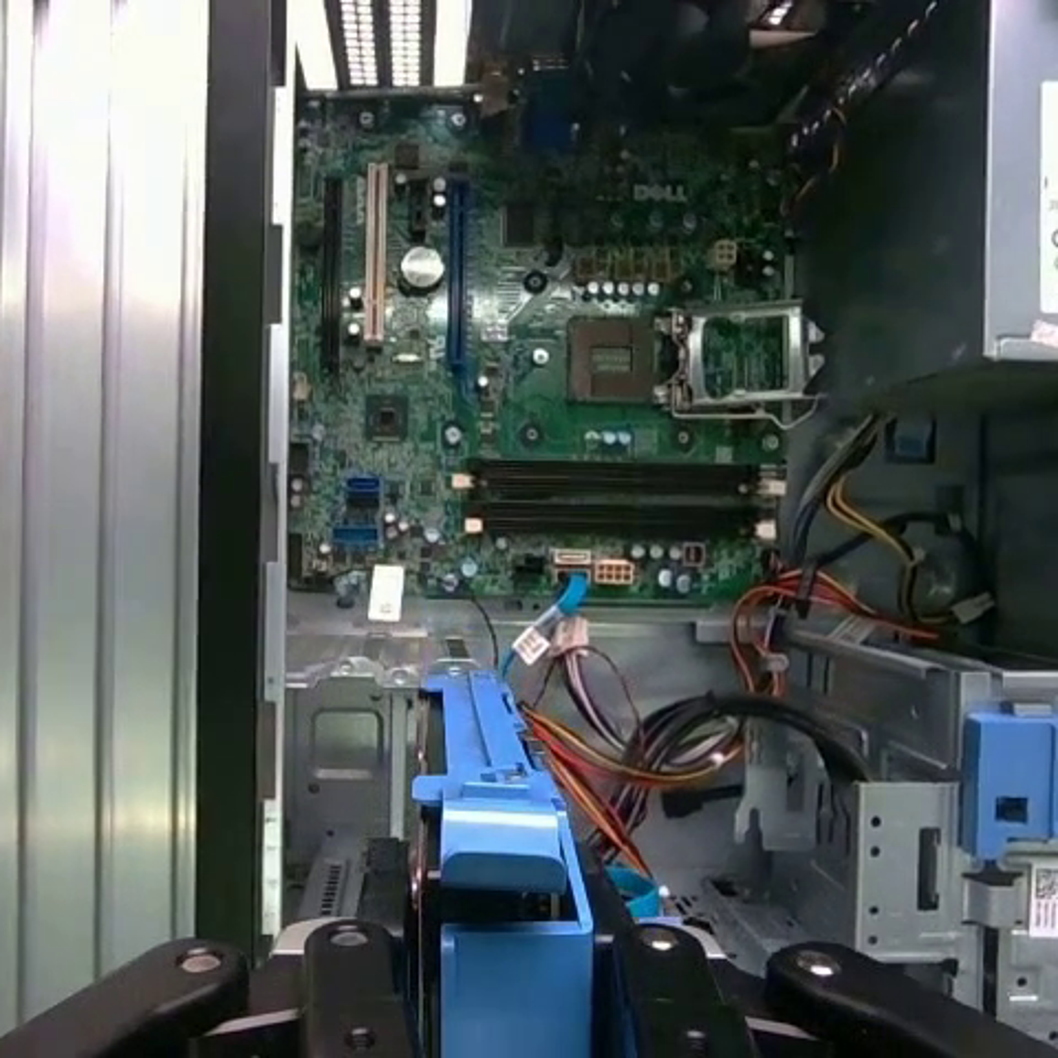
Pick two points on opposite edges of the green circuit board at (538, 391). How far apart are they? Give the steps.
Actual span: about 21.9 cm
Endpoints: (531, 596), (547, 153)
Span in the image = sqrt((547 - 531)^2 + (596 - 153)^2) = 443 px
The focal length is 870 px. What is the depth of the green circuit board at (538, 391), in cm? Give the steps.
Distance = focal length * actual span / span in the image = 870 * 21.9 / 443 = 43.0 cm
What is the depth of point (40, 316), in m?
0.446
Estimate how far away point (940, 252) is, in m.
0.315
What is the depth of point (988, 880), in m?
0.287
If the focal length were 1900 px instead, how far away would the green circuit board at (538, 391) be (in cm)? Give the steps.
Distance = focal length * actual span / span in the image = 1900 * 21.9 / 443 = 93.9 cm
